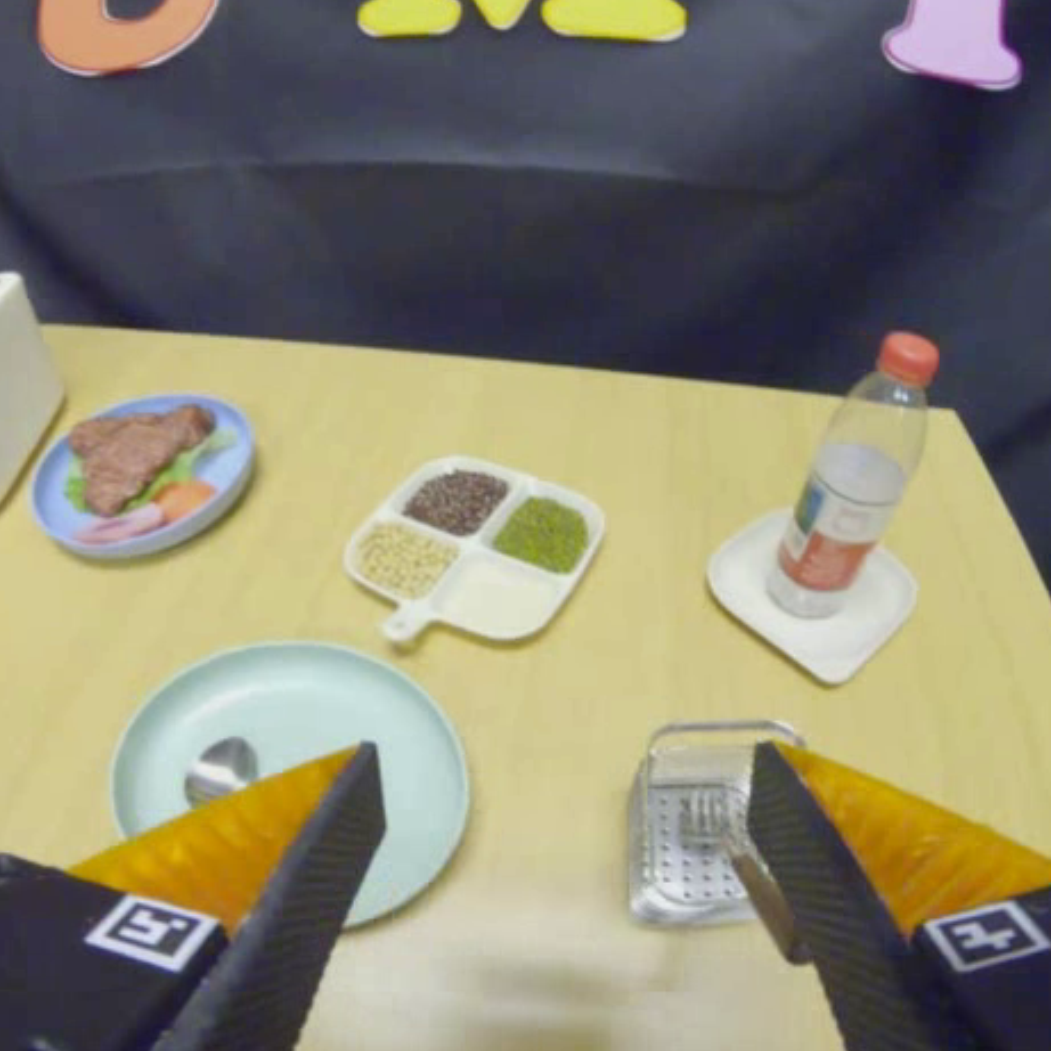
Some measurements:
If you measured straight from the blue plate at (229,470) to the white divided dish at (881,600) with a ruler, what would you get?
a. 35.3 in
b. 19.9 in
b
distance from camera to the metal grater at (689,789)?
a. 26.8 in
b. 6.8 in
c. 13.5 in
c
